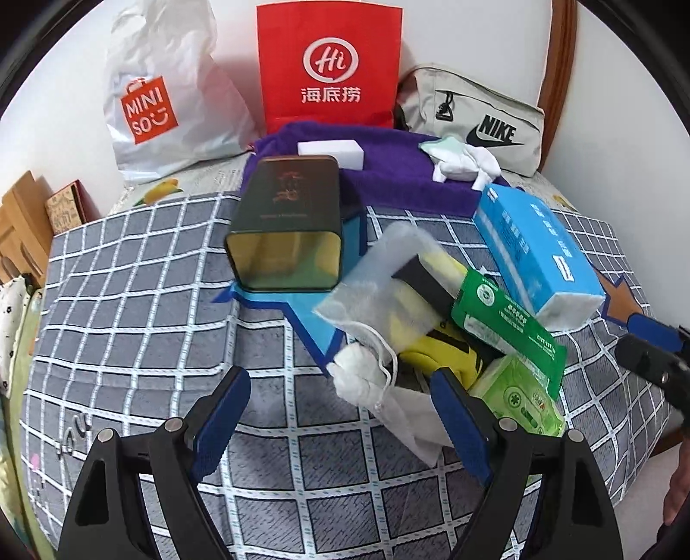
In this image, the depth of the dark green tin located at 289,224 is roughly 16.0 centimeters.
Measured from the camera, the beige Nike bag located at 475,116 is 34.9 centimeters away.
As the crow flies, the dark green tin located at 289,224 to the white drawstring pouch located at 380,276 is 6.9 centimeters.
Between the white drawstring pouch located at 380,276 and the light green tissue pack located at 522,396, the one lying at greater depth is the white drawstring pouch.
The range from the camera to the checked bedcover located at 151,323 is 17.8 centimeters.
From the lens, point 487,476 is about 5.4 centimeters away.
The estimated distance from the light green tissue pack located at 522,396 to the checked bedcover located at 151,323 is 27.1 centimeters.
